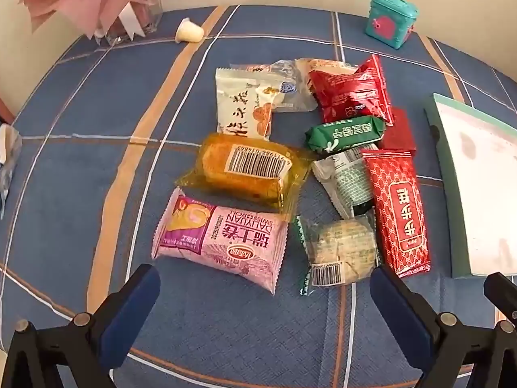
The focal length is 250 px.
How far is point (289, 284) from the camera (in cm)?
19.1
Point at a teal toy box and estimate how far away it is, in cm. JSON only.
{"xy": [390, 19], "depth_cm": 29.4}
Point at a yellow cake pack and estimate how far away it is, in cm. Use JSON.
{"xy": [247, 170], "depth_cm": 18.5}
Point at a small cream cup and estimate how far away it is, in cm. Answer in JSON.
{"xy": [188, 31], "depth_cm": 31.4}
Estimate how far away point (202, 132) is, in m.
0.25
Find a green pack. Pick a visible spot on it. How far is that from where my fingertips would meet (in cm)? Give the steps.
Where the fingertips would meet: at (263, 260), depth ~ 13.1 cm
Green pack: at (343, 131), depth ~ 20.5 cm
Ahead = object depth - fingertip depth = 20.5 - 13.1 = 7.4 cm
Right of the fingertips ~ 7.0 cm
Down from the fingertips ~ -9.1 cm
Distance = sqrt(ahead**2 + right**2 + down**2) = sqrt(7.4**2 + 7.0**2 + (-9.1)**2) = 13.7 cm
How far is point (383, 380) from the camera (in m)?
0.15
